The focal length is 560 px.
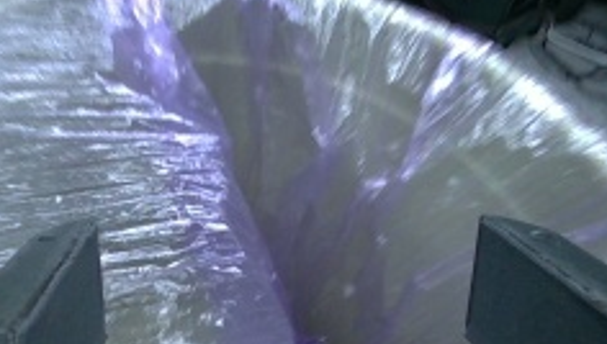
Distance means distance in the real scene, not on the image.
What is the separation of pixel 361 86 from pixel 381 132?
0.018 m

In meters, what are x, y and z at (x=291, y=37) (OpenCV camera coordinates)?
(-0.005, -0.047, 0.199)

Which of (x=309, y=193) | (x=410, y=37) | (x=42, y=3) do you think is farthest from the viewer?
(x=309, y=193)

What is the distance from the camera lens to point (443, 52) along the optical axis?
0.190 m

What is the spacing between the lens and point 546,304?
8.4cm

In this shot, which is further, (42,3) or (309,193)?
(309,193)

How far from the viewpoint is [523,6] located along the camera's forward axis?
5.355 feet

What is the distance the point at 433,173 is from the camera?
200 mm

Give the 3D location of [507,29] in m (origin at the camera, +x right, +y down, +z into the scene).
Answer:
(0.555, -0.390, 1.645)

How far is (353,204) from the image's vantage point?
0.217 m

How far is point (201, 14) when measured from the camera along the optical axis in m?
0.190

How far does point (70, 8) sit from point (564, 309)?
15.1 centimetres

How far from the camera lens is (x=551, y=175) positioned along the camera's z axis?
172 millimetres

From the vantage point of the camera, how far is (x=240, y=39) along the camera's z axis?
198mm

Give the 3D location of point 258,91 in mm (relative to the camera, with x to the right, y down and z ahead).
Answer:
(-17, -30, 207)

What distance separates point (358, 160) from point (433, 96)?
34 millimetres

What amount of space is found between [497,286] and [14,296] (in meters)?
0.075

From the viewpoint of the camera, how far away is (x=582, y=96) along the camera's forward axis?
1.652 m

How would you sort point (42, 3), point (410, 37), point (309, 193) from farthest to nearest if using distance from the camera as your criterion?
point (309, 193) > point (410, 37) > point (42, 3)

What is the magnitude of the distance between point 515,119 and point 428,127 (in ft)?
0.094

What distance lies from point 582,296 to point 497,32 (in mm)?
1645
